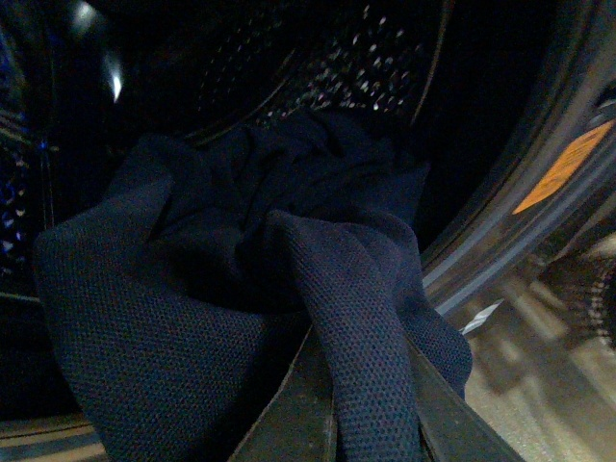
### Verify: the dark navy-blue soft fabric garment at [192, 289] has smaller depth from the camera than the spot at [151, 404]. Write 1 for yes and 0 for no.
0

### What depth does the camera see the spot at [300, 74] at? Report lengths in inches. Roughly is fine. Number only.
20

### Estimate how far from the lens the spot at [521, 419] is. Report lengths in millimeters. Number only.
559

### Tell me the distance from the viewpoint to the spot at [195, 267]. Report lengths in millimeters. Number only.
115

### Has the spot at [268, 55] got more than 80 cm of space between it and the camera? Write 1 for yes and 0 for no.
0

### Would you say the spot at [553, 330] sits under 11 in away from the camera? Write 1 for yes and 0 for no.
0

